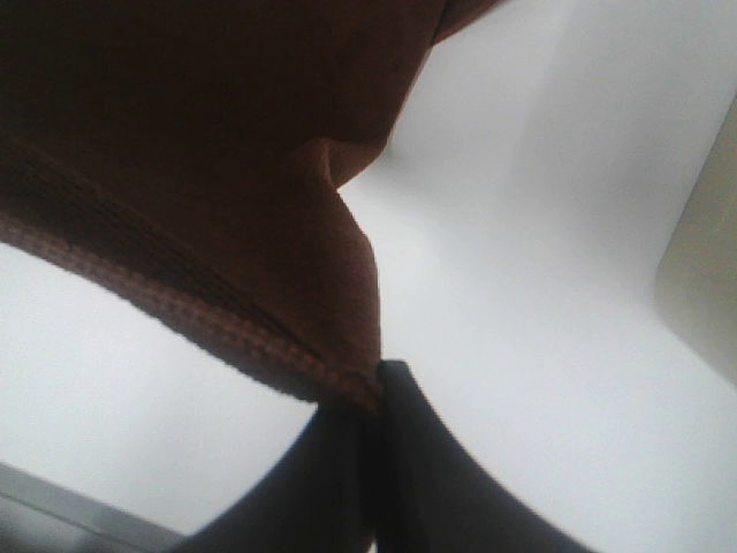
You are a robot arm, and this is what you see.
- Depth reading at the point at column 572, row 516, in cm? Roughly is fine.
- 34 cm
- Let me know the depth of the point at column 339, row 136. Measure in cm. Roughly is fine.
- 31 cm
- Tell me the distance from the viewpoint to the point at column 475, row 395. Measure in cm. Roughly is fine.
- 33 cm
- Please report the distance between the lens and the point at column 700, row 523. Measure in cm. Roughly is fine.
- 33 cm
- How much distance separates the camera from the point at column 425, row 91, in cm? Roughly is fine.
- 31 cm
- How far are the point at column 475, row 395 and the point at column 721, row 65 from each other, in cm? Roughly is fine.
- 22 cm
